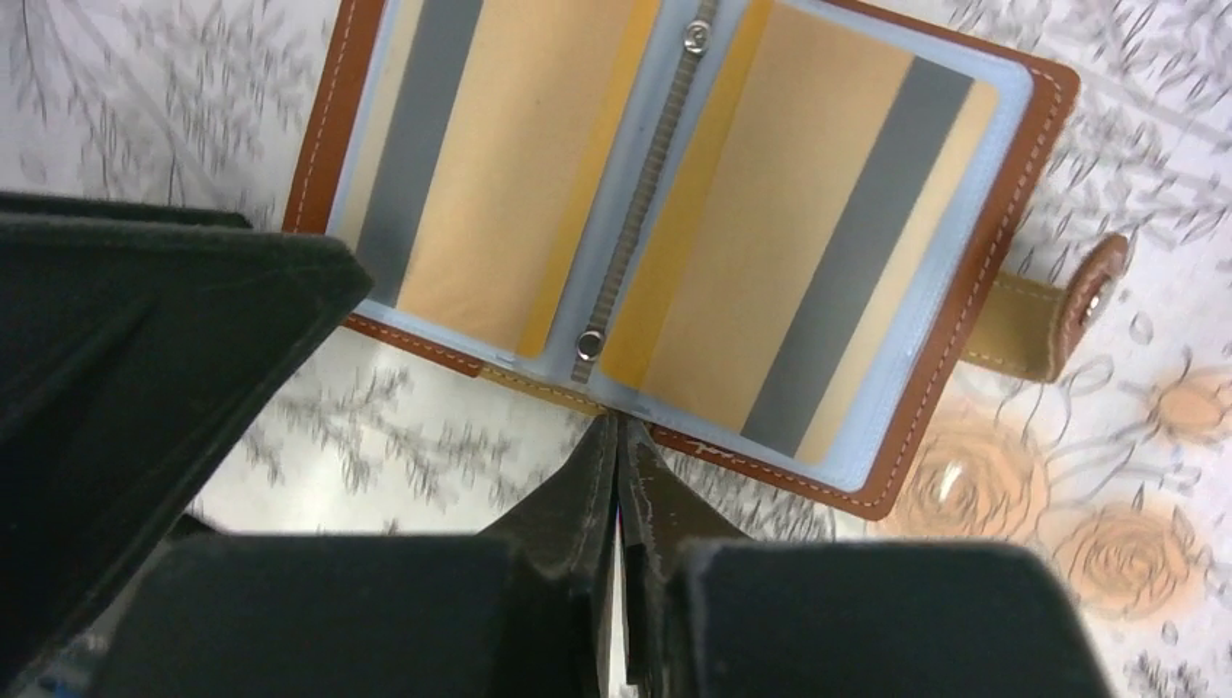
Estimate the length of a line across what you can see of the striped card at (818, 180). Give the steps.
Actual size ≈ 8.5 cm
Endpoints: (714, 422), (879, 40)
Apparent size = √((879 − 714)² + (422 − 40)²) = 416 px
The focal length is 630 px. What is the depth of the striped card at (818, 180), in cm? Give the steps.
Depth = focal length × actual size ÷ apparent size = 630 × 8.5 ÷ 416 = 12.9 cm
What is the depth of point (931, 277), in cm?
13.1
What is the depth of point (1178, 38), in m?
0.129
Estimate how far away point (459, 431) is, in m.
0.157
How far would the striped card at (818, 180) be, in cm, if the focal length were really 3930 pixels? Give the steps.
Depth = focal length × actual size ÷ apparent size = 3930 × 8.5 ÷ 416 = 80.3 cm
